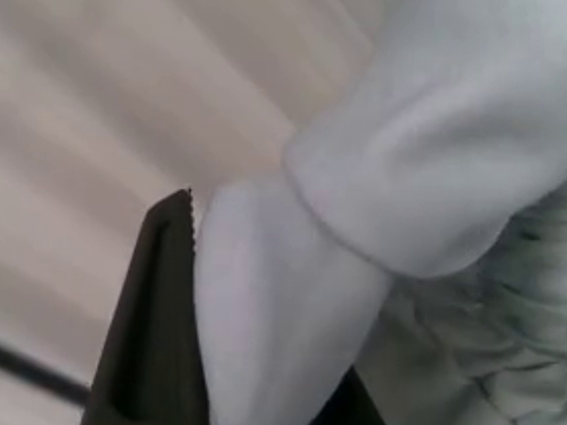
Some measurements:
Give the 3D distance separating pixel column 37, row 314 and pixel column 173, row 129. Report lengths in centimetres. -> 44.2 cm
Range to pixel column 25, row 192 in centimetres? -> 108.0 cm
Give the depth of pixel column 43, row 151 relative to the camera. Report lengths in centimetres. -> 106.7 cm
In this picture, how far from the camera is pixel column 173, row 129 in centimetres? -> 118.5 cm
Find the distance between pixel column 348, row 21 and pixel column 122, row 66. Report lengths in centimetres. -> 43.4 cm
From the camera's point of view, which is nearer: pixel column 348, row 21 or pixel column 98, row 17? -> pixel column 98, row 17
